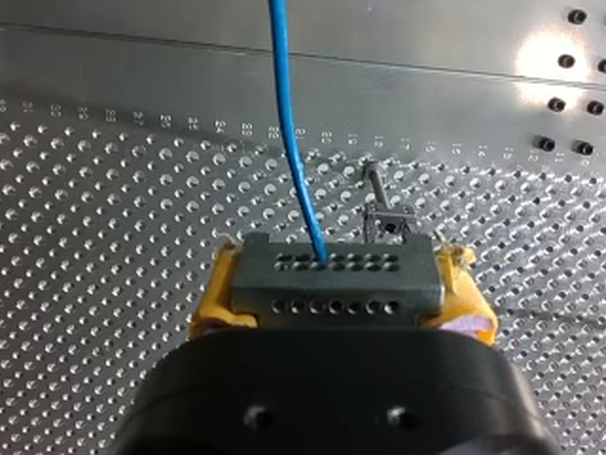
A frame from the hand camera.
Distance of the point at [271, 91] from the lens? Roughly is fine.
I'd say 17in.
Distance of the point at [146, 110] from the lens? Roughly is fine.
I'd say 18in.
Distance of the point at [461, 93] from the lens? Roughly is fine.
I'd say 17in.
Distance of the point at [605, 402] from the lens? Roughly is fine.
I'd say 20in.
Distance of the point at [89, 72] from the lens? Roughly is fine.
I'd say 17in.
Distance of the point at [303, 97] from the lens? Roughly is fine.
I'd say 17in.
